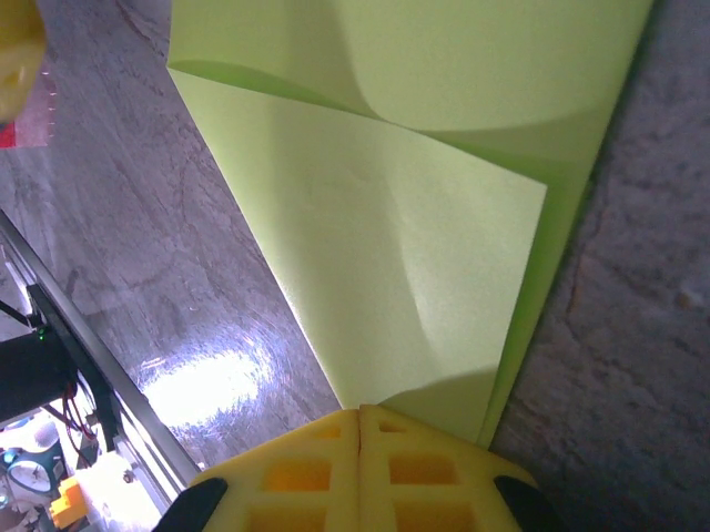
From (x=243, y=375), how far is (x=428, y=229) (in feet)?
0.300

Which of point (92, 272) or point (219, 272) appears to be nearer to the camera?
point (219, 272)

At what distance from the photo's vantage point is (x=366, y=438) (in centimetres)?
7.6

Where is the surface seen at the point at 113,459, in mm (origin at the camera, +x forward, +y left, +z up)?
(374, 212, -168)

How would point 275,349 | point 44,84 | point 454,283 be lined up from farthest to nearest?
1. point 44,84
2. point 275,349
3. point 454,283

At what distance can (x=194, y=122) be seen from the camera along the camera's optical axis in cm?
11.3

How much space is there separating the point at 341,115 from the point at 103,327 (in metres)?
0.250

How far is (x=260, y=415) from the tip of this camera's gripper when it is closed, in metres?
0.052

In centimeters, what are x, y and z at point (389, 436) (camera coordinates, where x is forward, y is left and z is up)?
(7.7, -0.6, -3.0)

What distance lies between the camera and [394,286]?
7.6cm

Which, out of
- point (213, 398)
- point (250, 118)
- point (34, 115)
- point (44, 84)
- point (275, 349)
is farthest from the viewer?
point (34, 115)

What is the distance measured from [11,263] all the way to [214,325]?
0.577m

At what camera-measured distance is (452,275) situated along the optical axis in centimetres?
6.6

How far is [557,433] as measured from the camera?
0.205 feet

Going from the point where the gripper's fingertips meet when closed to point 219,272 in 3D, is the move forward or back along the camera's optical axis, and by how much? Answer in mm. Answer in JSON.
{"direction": "forward", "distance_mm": 34}

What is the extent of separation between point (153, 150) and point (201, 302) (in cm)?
5.1

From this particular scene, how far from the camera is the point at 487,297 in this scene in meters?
0.063

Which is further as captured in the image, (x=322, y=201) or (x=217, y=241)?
(x=217, y=241)

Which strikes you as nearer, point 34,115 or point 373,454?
point 373,454

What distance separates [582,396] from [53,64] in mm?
236

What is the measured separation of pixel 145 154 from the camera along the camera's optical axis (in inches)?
5.60

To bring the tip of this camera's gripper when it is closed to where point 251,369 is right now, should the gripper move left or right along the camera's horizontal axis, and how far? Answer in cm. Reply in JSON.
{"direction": "left", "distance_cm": 3.3}

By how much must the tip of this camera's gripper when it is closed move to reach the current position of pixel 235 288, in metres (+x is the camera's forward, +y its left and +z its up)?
(0.029, 0.035, 0.029)

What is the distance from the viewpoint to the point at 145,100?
131 millimetres

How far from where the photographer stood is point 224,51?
93mm

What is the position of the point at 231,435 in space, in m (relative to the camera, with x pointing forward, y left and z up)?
(0.156, 0.045, -0.061)

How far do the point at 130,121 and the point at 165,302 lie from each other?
0.067m
